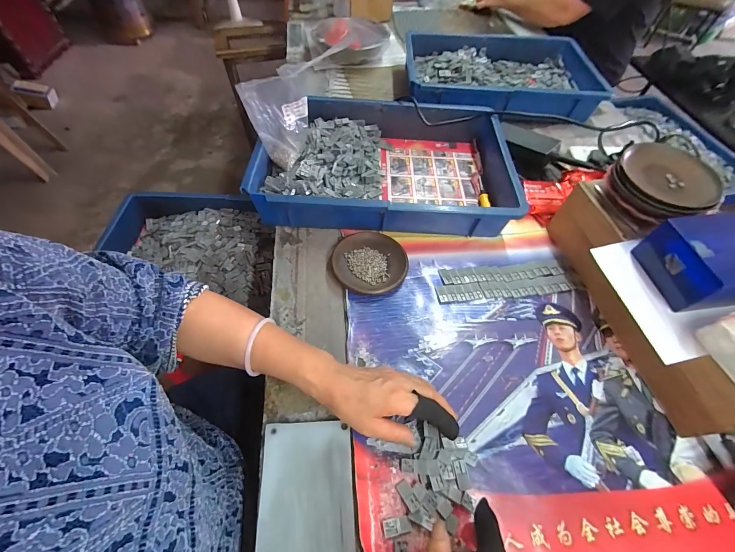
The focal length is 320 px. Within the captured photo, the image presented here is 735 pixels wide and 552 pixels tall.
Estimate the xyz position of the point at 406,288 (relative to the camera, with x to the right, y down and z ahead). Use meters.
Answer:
(0.058, 0.018, 0.477)

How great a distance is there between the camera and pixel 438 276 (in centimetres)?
49.4

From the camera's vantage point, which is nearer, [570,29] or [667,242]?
[667,242]

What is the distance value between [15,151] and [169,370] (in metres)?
1.923

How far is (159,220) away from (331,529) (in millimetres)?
719

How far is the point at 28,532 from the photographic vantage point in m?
0.173

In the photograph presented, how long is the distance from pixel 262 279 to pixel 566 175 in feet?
2.050

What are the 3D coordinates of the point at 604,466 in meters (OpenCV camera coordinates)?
(0.269, 0.217, 0.360)

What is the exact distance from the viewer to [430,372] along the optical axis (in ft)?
1.345

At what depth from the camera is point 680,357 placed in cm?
34.1

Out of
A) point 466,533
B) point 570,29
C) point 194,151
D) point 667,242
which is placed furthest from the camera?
point 194,151

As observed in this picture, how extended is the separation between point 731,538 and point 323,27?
121.0cm

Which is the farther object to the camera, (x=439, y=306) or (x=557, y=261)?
(x=557, y=261)

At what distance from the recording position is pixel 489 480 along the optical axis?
0.346m

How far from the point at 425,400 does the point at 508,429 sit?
0.124 meters

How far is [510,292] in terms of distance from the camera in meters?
0.481

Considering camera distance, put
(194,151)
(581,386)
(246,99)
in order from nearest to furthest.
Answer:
(581,386)
(246,99)
(194,151)

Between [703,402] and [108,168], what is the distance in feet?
7.190

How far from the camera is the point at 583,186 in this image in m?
0.469

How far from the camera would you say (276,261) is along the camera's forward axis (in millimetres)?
493

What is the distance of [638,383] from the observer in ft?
1.361

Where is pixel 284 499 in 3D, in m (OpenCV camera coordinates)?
(-0.085, 0.228, 0.323)

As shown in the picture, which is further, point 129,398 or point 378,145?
point 378,145
